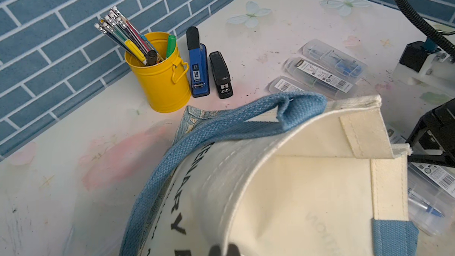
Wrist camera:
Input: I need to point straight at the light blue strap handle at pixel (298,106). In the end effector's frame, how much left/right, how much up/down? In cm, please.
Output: Right by 3.8cm; up by 2.9cm.
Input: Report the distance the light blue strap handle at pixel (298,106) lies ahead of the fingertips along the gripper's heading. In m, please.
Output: About 0.052m.
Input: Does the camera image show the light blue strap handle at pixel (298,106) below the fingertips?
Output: No.
